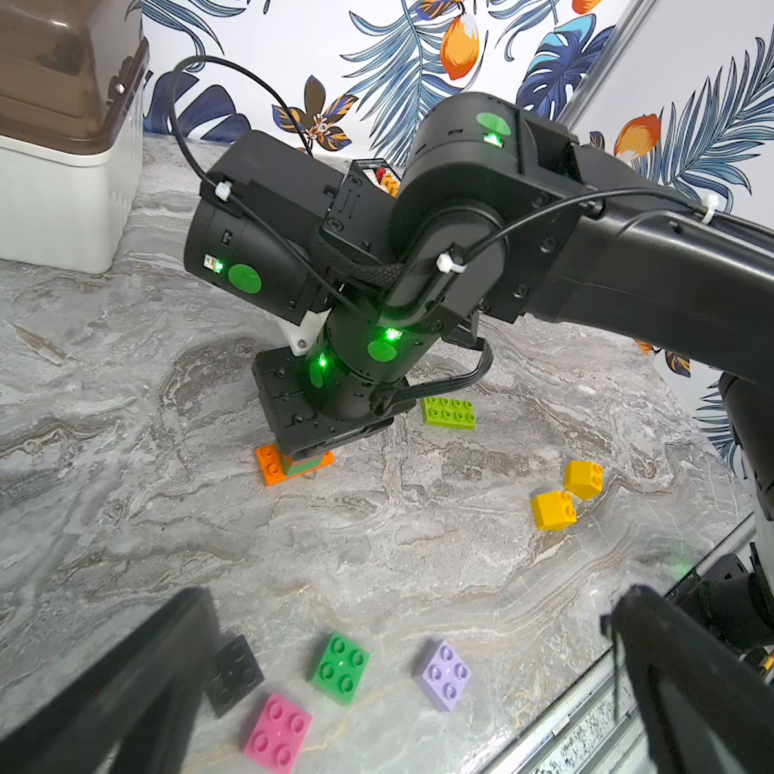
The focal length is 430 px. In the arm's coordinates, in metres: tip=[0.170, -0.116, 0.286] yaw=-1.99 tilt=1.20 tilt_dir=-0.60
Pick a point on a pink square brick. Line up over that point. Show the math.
Pink square brick: at (275, 744)
Going straight down, the gripper lands at: (246, 705)
Gap right in the image ≈ 0.021 m
Gap up in the image ≈ -0.019 m
Image right, in the arm's axes = (cos(yaw), sin(yaw)) = (cos(-1.99), sin(-1.99)) = (-0.407, -0.913)
Image up, in the arm's axes = (-sin(yaw), cos(yaw)) = (0.913, -0.407)
Move = gap right × image right + gap up × image up = 0.021 × (-0.407, -0.913) + (-0.019) × (0.913, -0.407) = (-0.026, -0.011) m
New position = tip + move = (0.170, -0.116) + (-0.026, -0.011) = (0.144, -0.127) m
Distance to move = √((-0.026)² + (-0.011)²) = 0.028 m
Lined up to begin with (within 0.02 m)? 0.028 ≥ 0.02, so no
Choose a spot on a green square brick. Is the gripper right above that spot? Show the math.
Green square brick: at (344, 660)
Going straight down, the gripper lands at: (246, 705)
Gap right in the image ≈ 0.060 m
Gap up in the image ≈ 0.026 m
Image right, in the arm's axes = (cos(yaw), sin(yaw)) = (cos(-1.99), sin(-1.99)) = (-0.407, -0.913)
Image up, in the arm's axes = (-sin(yaw), cos(yaw)) = (0.913, -0.407)
Move = gap right × image right + gap up × image up = 0.060 × (-0.407, -0.913) + 0.026 × (0.913, -0.407) = (-0.001, -0.065) m
New position = tip + move = (0.170, -0.116) + (-0.001, -0.065) = (0.169, -0.181) m
Distance to move = √((-0.001)² + (-0.065)²) = 0.065 m
Lined up (within 0.02 m)? 0.065 ≥ 0.02, so no
